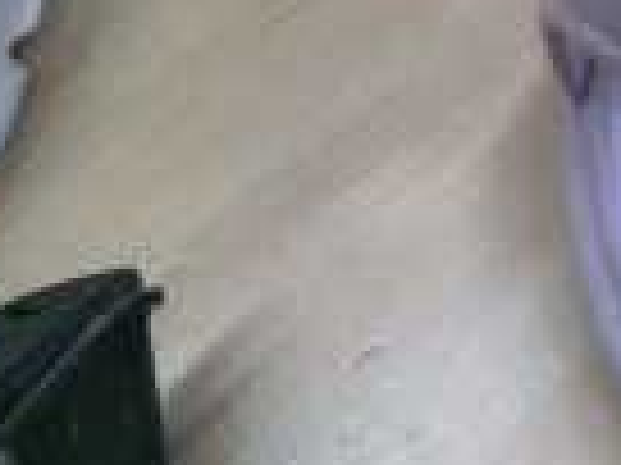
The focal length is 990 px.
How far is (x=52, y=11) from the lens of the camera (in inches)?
5.33

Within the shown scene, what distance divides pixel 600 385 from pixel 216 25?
6.6cm

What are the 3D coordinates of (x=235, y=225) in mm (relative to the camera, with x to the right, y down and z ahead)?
(-8, -1, 116)

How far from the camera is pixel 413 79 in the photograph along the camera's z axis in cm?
12.0

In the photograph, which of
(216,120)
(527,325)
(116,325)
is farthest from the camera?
(216,120)

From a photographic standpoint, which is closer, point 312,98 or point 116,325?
point 116,325

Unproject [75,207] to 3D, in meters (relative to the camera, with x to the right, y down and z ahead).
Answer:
(-0.026, -0.003, 0.121)

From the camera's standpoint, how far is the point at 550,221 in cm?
10.8

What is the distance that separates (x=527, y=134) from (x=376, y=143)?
1.8 centimetres

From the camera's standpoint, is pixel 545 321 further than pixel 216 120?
No

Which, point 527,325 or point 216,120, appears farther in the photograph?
point 216,120

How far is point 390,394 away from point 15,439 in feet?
0.139

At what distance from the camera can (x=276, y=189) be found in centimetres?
11.7

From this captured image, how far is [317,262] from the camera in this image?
0.366 feet

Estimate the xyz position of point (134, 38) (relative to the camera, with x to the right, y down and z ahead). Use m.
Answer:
(-0.021, -0.024, 0.131)

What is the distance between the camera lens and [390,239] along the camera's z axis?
0.364 feet

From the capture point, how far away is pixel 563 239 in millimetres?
106

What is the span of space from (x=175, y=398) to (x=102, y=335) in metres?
0.028

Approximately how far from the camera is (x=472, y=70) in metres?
0.119

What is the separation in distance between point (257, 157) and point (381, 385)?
0.106ft

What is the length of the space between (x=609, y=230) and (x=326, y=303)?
1.27 inches

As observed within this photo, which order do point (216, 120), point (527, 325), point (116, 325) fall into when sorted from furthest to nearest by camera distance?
point (216, 120)
point (527, 325)
point (116, 325)

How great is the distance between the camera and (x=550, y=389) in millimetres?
99
